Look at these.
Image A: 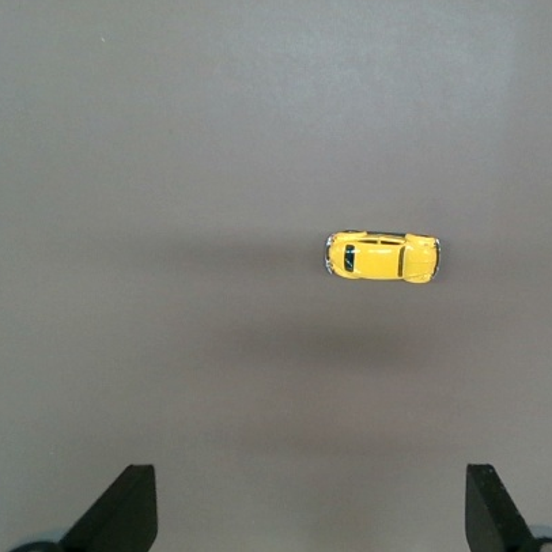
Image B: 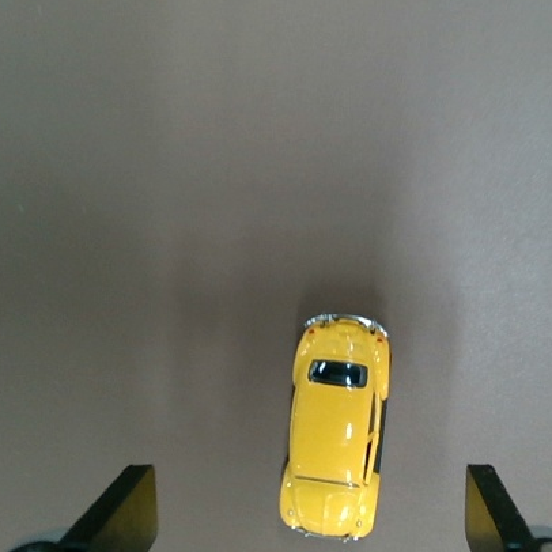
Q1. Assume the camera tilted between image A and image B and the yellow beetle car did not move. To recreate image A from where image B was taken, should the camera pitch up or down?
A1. Down.

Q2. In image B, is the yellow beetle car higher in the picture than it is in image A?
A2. No.

